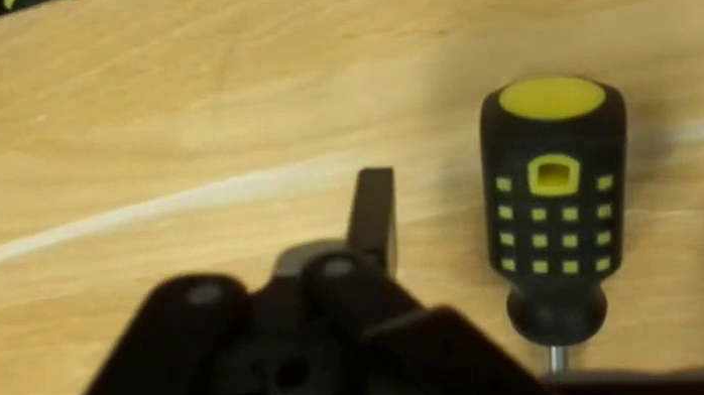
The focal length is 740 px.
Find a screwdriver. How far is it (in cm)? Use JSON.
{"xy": [551, 117], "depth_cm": 16.5}
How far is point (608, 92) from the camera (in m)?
0.172
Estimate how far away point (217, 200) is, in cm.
20.7
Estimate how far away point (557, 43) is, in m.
0.186
